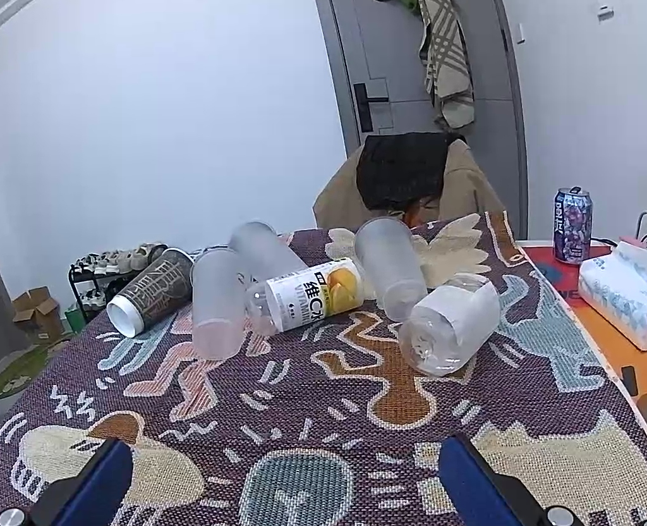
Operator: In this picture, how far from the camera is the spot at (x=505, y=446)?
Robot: 24.2 cm.
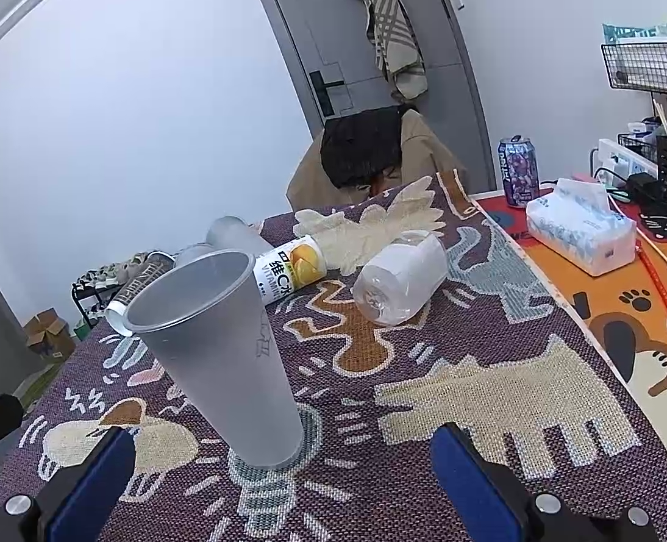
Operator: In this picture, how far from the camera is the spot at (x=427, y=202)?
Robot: 63.7 cm.
